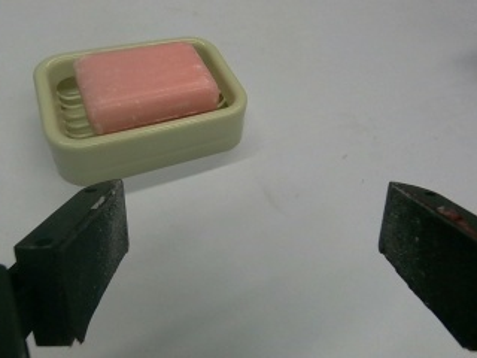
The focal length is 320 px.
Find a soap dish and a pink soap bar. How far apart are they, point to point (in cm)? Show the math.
Soap dish: at (115, 155), depth ≈ 18.3 cm
Pink soap bar: at (146, 85), depth ≈ 18.4 cm
Difference in the image plane ≈ 4.4 cm
Depth difference = 18.4 - 18.3 = 0.1 cm
Total distance = sqrt(difference in the image plane^2 + depth difference^2) = sqrt(4.4^2 + 0.1^2) = 4.4 cm
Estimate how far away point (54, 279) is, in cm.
6.3
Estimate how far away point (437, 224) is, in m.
0.073
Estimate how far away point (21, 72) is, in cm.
24.0
